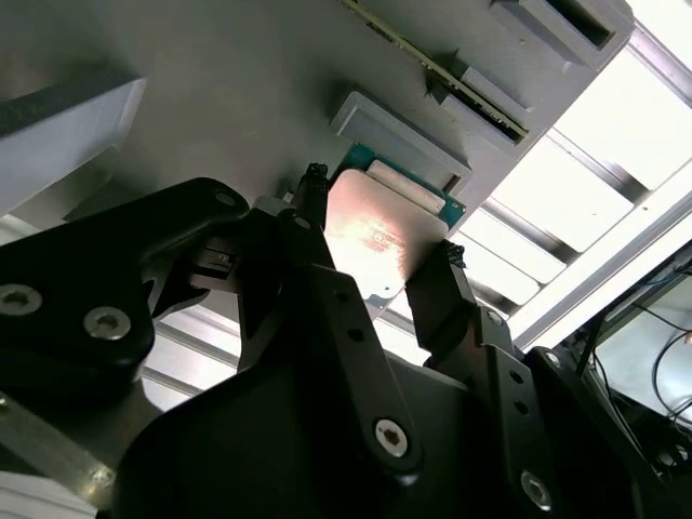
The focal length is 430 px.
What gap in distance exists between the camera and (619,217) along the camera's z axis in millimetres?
197

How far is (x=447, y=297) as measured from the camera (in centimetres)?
13.3

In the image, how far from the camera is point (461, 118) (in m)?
0.15

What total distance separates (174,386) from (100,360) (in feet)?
0.77

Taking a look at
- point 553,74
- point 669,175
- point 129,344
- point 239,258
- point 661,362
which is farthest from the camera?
point 661,362

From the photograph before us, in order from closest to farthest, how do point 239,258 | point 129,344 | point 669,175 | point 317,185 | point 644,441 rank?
point 129,344, point 239,258, point 317,185, point 669,175, point 644,441

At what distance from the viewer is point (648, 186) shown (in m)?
0.19

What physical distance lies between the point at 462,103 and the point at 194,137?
0.11 meters

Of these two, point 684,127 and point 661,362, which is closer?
point 684,127

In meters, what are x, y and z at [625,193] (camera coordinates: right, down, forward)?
(0.127, -0.029, 0.192)

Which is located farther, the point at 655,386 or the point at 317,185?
the point at 655,386

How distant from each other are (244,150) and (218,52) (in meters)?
0.04

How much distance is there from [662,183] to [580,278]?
56mm

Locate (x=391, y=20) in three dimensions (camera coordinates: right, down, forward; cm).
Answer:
(1.7, -8.3, 14.9)

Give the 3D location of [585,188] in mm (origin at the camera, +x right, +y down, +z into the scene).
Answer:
(107, -31, 190)

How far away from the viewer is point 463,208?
14.2 cm

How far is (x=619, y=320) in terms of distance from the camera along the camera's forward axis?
1.14 meters

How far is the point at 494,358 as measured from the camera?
9.5 cm

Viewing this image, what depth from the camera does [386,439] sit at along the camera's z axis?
62 millimetres

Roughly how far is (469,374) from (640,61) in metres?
0.15

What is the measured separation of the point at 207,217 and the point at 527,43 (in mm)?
129

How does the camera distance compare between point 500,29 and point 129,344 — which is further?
point 500,29

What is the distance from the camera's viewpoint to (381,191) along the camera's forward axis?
136 mm
